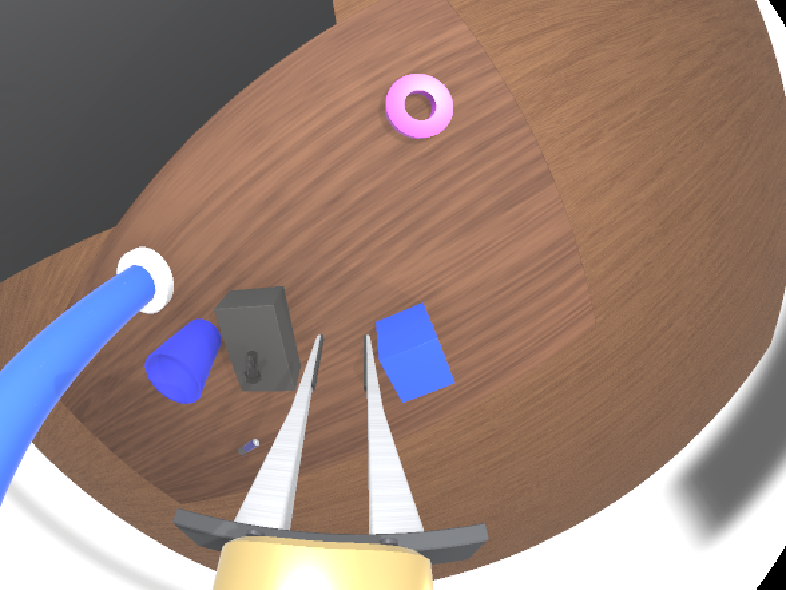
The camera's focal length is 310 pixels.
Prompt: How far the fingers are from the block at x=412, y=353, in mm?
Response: Straight-line range from the fingertips to the block at x=412, y=353: 148 mm.

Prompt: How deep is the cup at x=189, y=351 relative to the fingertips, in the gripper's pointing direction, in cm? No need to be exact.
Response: Only counting the approach direction, the cup at x=189, y=351 is forward of the fingertip plane by 10 cm.

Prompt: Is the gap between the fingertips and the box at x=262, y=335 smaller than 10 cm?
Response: Nope.

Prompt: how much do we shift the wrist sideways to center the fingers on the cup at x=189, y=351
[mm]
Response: Measured left/right from the fingertips, the cup at x=189, y=351 sits 183 mm to the left.

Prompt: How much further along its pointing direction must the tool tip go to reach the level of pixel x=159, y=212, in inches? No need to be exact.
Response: In the gripper's forward direction, the gap from the tips to pixel x=159, y=212 measures 7 in.

